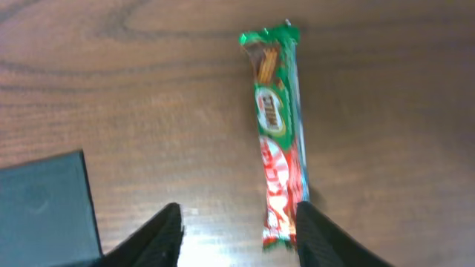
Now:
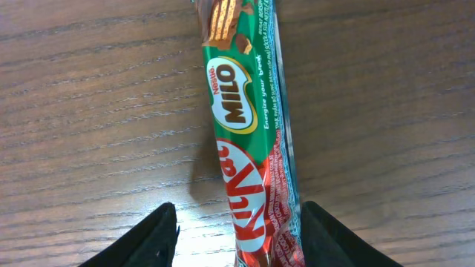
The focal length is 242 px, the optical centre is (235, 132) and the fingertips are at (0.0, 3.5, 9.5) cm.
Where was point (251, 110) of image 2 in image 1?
[282, 122]
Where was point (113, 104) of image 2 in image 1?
[188, 116]
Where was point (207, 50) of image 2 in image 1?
[256, 86]
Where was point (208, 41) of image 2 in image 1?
[259, 80]
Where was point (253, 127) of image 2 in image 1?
[283, 132]
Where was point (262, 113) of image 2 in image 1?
[288, 124]
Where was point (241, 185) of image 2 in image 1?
[274, 165]
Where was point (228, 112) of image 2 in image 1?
[268, 122]
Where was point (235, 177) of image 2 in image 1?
[271, 161]
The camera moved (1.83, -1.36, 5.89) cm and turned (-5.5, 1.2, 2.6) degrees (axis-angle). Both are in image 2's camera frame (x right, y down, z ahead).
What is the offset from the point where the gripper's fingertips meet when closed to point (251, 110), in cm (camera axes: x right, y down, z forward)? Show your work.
In image 1: (282, 122)
Lens distortion: small
Without the rotation = (282, 122) rotated by (5.5, -1.2, -2.6) degrees = (276, 97)
Disparity in x = 276 - 251 = 25 px
Pixels from centre = 276 - 235 = 41 px
Depth = (focal length * move right - pixels from centre * move ahead) / disparity = (242 * 1.83 - 41 * 5.89) / 25 = (442.86 - 241.49) / 25 = 201.37 / 25 = 8.1 cm
Right of the camera = (x - centre x) * depth / focal length = (251 - 235) * 8.1 / 242 = 0.5 cm
Down from the camera = (y - centre y) * depth / focal length = (110 - 132) * 8.1 / 242 = -0.7 cm
From the fingertips = (right, down, depth) - fingertips = (0.5, -0.7, 8.1) - (0.0, 3.5, 9.5) = (0.5, -4.2, -1.4) cm
Between the fingers? no
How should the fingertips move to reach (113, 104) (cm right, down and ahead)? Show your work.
In image 1: (188, 116)
Lens distortion: small
Without the rotation = (188, 116) rotated by (5.5, -1.2, -2.6) degrees = (181, 95)
Disparity in x = 181 - 113 = 68 px
Pixels from centre = 181 - 235 = -54 px
Depth = (focal length * move right - pixels from centre * move ahead) / disparity = (242 * 1.83 - (-54) * 5.89) / 68 = (442.86 - (-318.06)) / 68 = 760.92 / 68 = 11.2 cm
Right of the camera = (x - centre x) * depth / focal length = (113 - 235) * 11.2 / 242 = -5.6 cm
Down from the camera = (y - centre y) * depth / focal length = (104 - 132) * 11.2 / 242 = -1.3 cm
From the fingertips = (right, down, depth) - fingertips = (-5.6, -1.3, 11.2) - (0.0, 3.5, 9.5) = (-5.6, -4.8, 1.7) cm
Between the fingers? no
